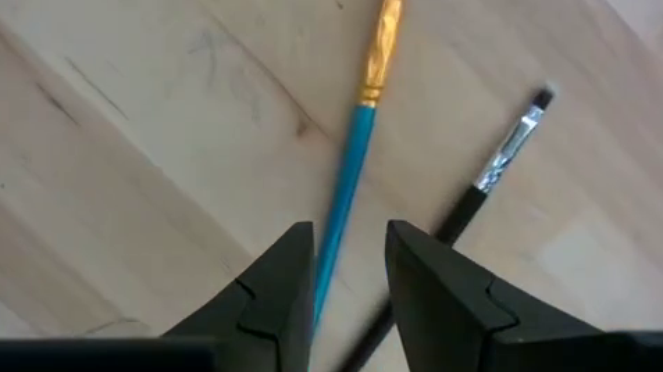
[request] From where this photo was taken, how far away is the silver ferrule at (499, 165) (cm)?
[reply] roughly 14.5 cm
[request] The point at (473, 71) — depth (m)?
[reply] roughly 0.141 m
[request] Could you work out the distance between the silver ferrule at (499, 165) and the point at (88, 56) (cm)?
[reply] roughly 13.3 cm
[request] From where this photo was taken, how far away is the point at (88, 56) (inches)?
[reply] roughly 5.3 in
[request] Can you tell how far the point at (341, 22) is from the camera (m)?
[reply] roughly 0.137 m
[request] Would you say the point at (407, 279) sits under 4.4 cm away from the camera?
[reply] nope
